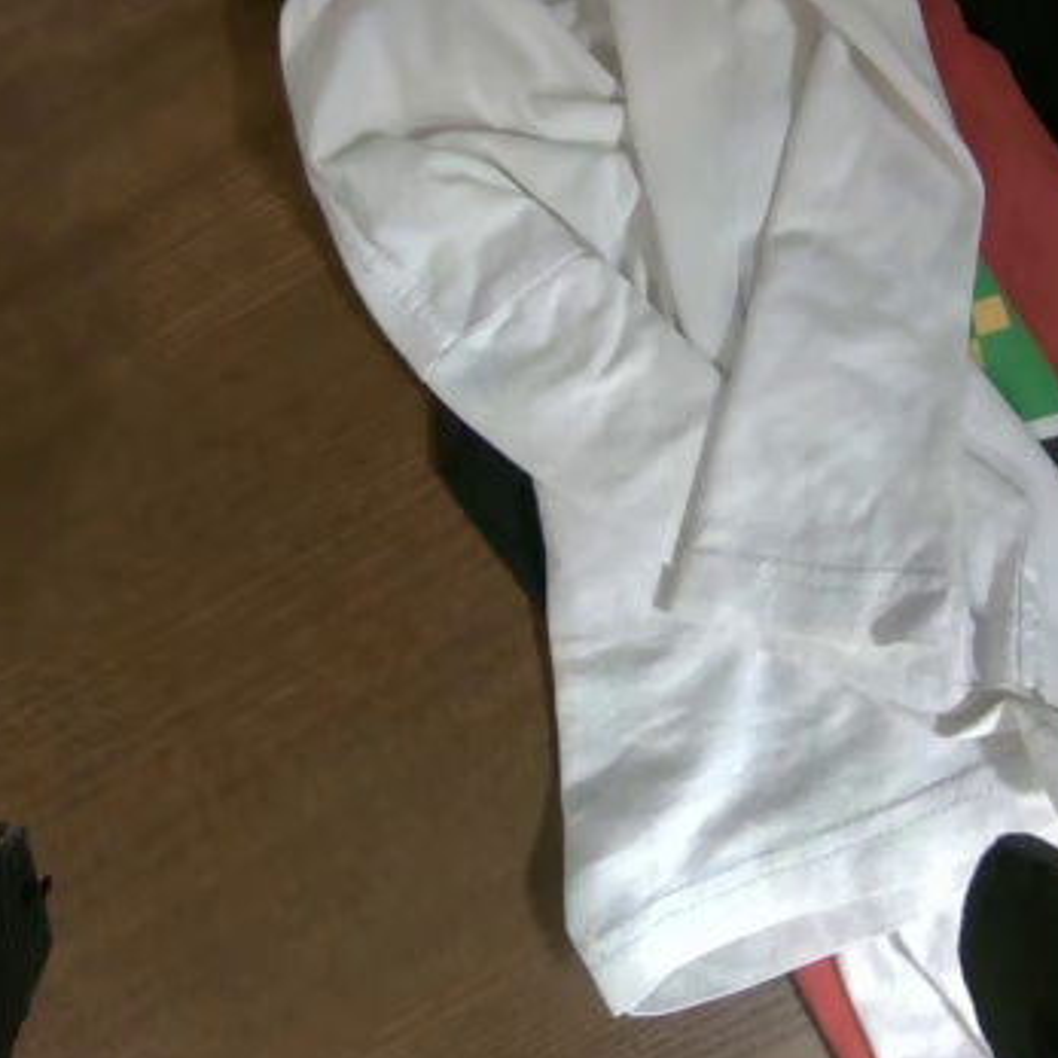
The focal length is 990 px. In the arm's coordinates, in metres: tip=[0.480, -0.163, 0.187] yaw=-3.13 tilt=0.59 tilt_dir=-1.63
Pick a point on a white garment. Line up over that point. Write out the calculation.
White garment: pixel (657, 251)
Going straight down, the gripper lands at: (474, 742)
Error right in the picture ≈ 0.048 m
Error up in the picture ≈ 0.135 m
Picture right, in the arm's axes = (cos(yaw), sin(yaw)) = (cos(-3.13), sin(-3.13)) = (-1.000, -0.012)
Picture up, in the arm's axes = (-sin(yaw), cos(yaw)) = (0.012, -1.000)
Move = error right × picture right + error up × picture up = 0.048 × (-1.000, -0.012) + 0.135 × (0.012, -1.000) = (-0.046, -0.136) m
Target = tip + move = (0.480, -0.163) + (-0.046, -0.136) = (0.434, -0.299) m
Length of the move = √((-0.046)² + (-0.136)²) = 0.144 m
Lined up before moving (within 0.02 m)? 0.144 ≥ 0.02, so no
